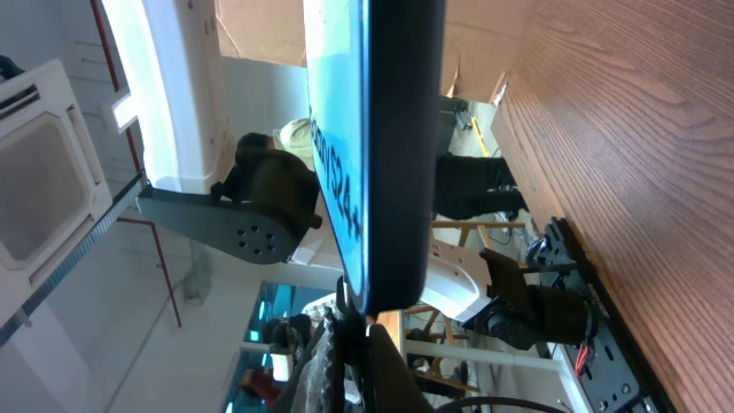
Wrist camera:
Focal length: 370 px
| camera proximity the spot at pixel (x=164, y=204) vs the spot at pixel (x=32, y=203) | spot at pixel (x=164, y=204) |
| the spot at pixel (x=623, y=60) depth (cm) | 45.4 |
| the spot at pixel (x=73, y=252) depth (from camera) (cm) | 203.5 |
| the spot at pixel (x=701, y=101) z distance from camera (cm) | 34.3 |
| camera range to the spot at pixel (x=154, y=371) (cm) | 333.5 |
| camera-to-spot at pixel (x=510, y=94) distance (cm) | 76.9 |
